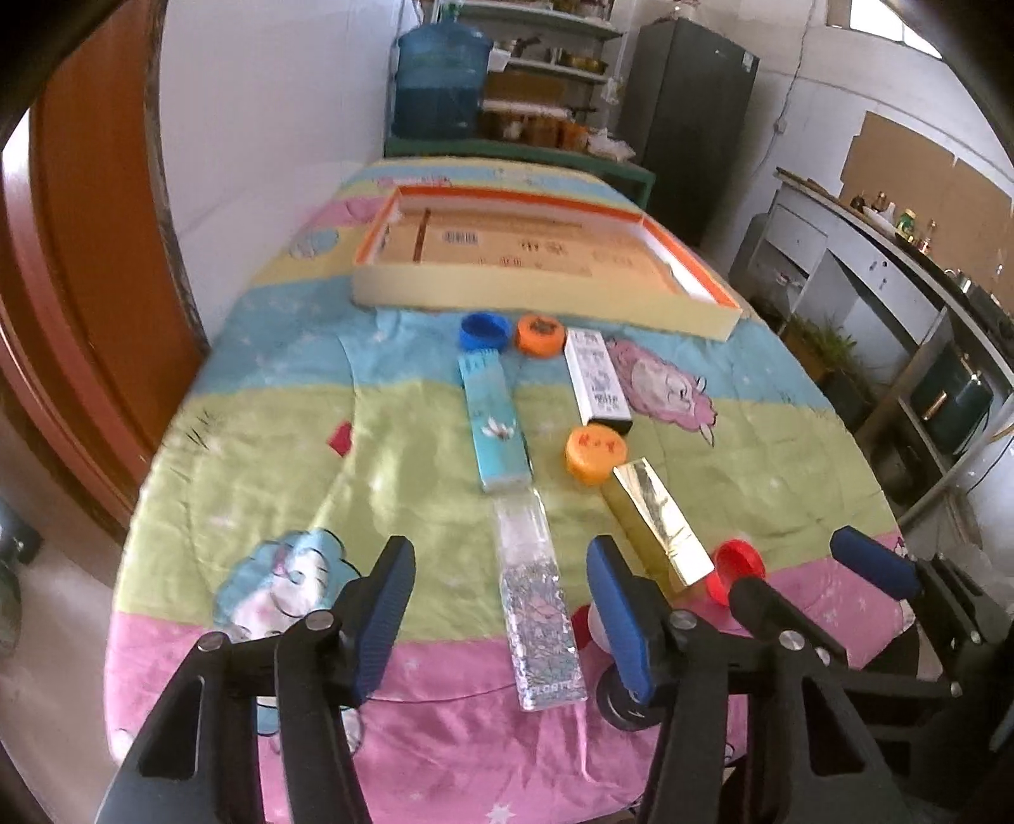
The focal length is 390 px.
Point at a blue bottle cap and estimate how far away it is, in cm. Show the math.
Position in the image: (483, 330)
Opposite edges: (459, 331), (513, 331)
Apparent span = 513 − 459 = 54 px
Actual span ≈ 3.2 cm
Distance = focal length × actual span / apparent span = 390 × 3.2 / 54 = 23.1 cm
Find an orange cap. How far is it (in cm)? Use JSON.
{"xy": [593, 450], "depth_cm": 17.4}
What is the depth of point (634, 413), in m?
0.210
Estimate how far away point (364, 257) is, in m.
0.238
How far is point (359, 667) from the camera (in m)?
0.063
